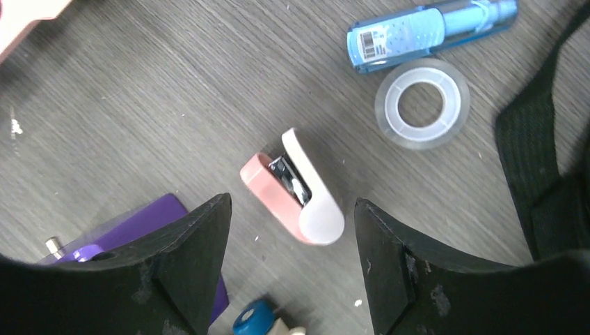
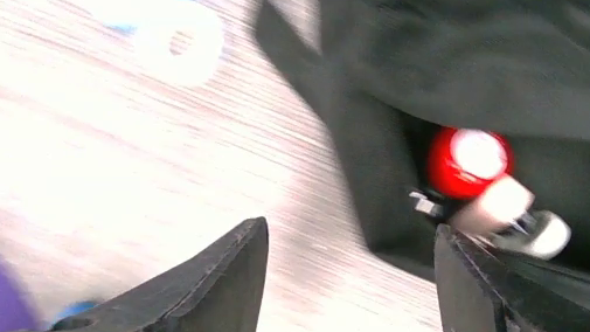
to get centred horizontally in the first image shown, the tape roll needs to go left.
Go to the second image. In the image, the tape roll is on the left.
